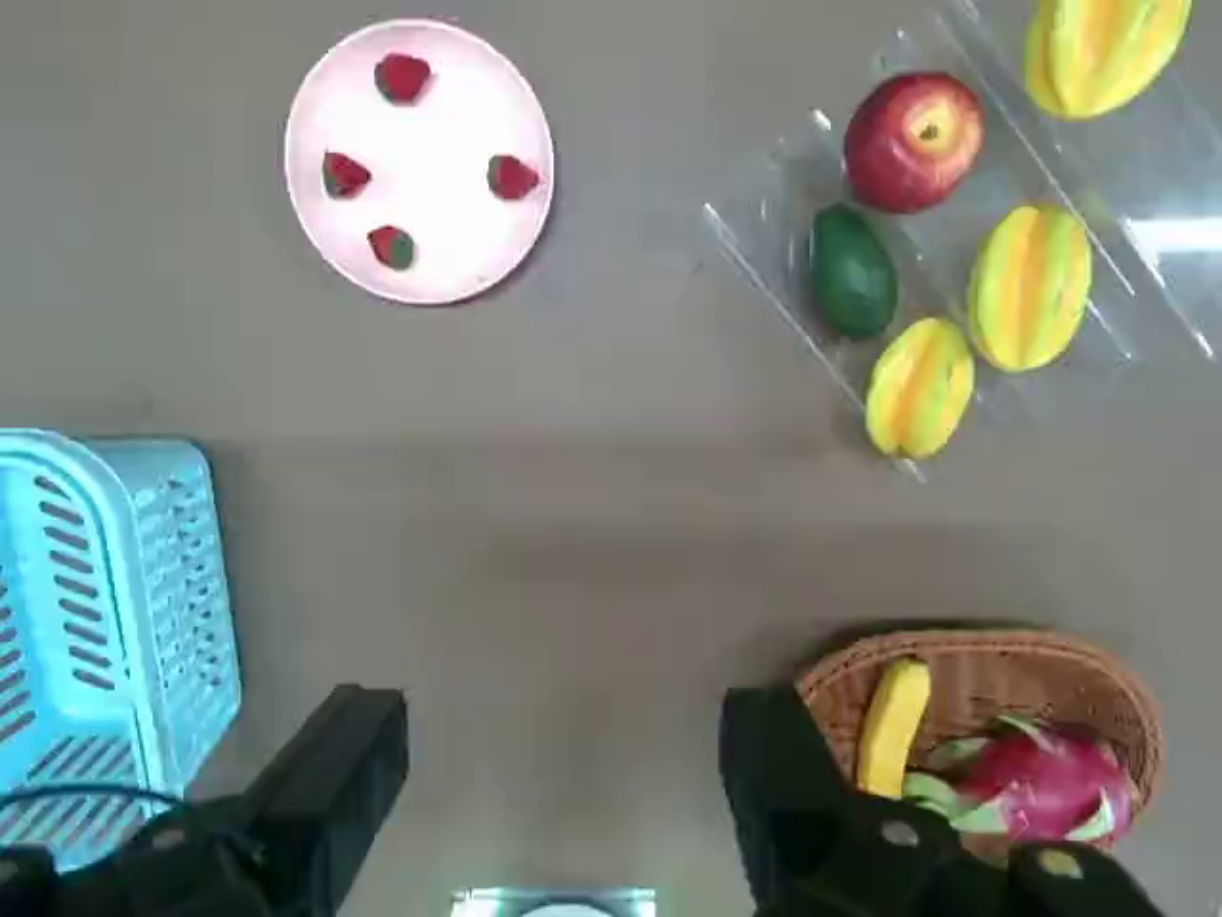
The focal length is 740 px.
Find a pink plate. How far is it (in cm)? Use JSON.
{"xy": [421, 163], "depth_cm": 55.9}
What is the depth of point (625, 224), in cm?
57.7
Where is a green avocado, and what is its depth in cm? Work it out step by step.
Pixel: (852, 270)
Edges: (853, 207), (853, 339)
Span in the image = 339 - 207 = 132 px
Real span: about 9.2 cm
Distance from the camera = focal length * real span / span in the image = 740 * 9.2 / 132 = 51.6 cm
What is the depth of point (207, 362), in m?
0.59
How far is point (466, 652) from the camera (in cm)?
65.6
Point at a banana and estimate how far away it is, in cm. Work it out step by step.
Pixel: (888, 726)
Edges: (866, 717), (917, 732)
Span in the image = sqrt((917 - 866)^2 + (732 - 717)^2) = 53 px
Real span: about 4.2 cm
Distance from the camera = focal length * real span / span in the image = 740 * 4.2 / 53 = 58.6 cm
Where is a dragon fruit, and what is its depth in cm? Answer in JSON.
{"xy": [1041, 780], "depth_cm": 59.9}
